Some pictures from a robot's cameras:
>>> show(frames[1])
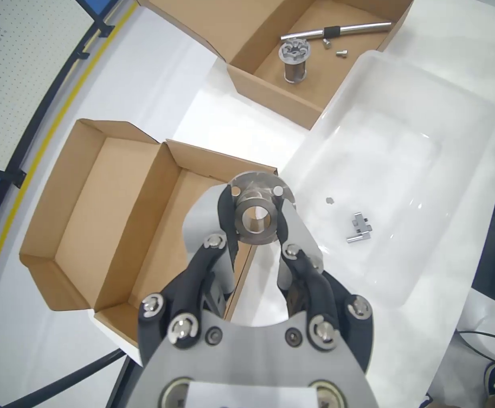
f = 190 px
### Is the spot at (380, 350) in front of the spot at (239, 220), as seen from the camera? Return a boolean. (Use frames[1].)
False

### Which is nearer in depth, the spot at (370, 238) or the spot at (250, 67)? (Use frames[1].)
The spot at (370, 238).

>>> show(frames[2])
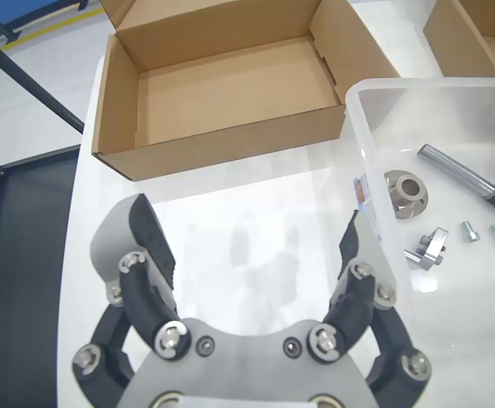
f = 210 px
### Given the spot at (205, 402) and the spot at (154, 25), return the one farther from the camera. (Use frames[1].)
The spot at (154, 25).

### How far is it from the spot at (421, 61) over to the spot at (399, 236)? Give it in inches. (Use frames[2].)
12.6 inches.

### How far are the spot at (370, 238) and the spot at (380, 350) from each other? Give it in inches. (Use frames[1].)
6.6 inches.

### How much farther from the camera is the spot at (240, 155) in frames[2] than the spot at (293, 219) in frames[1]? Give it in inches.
5.8 inches.

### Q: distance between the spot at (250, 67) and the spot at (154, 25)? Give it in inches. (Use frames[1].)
66.8 inches.

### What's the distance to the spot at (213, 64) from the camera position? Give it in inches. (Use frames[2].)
12.8 inches.

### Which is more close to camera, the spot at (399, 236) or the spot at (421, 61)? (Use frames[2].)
The spot at (399, 236).

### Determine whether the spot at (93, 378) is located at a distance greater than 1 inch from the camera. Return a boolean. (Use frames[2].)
True

